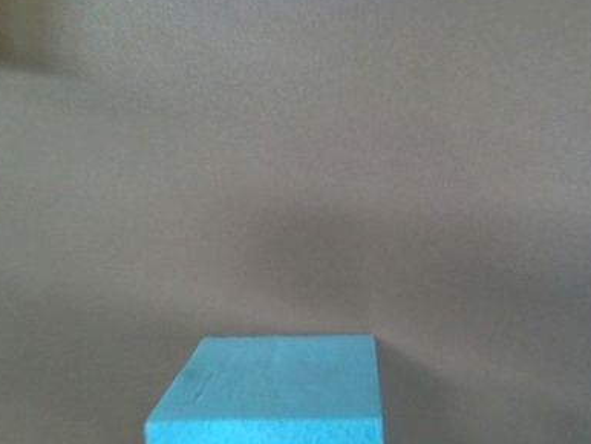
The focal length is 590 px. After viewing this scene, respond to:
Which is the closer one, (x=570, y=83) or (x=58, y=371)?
(x=570, y=83)

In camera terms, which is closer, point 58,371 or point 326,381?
point 326,381

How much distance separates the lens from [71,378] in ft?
0.70

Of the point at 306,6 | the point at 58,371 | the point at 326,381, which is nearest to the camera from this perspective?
the point at 326,381

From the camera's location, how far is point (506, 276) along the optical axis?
19.6cm

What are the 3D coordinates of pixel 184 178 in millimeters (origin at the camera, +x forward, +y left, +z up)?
(199, 36, 14)

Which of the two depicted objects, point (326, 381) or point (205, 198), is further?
point (205, 198)

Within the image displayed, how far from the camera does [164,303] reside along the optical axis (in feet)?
0.68

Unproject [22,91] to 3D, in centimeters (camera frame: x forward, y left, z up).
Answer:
(19.9, 8.7, 4.1)

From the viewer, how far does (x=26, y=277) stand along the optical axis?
0.21 meters

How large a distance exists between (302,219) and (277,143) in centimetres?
2.6

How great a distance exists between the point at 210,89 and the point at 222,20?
21mm

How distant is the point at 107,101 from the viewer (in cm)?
19.7

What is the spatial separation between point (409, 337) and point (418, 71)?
0.09m

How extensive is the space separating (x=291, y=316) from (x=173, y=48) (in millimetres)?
95

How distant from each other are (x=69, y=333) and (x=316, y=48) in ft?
0.42

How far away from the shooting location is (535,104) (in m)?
0.19

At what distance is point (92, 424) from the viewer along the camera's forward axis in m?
0.21

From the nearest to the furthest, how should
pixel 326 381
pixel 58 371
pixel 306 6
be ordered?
1. pixel 326 381
2. pixel 306 6
3. pixel 58 371

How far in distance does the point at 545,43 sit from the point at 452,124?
3.9 cm

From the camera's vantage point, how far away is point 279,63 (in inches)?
7.54

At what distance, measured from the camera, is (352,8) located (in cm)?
18.7

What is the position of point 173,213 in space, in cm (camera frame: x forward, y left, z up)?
(20.1, 4.0, 0.3)
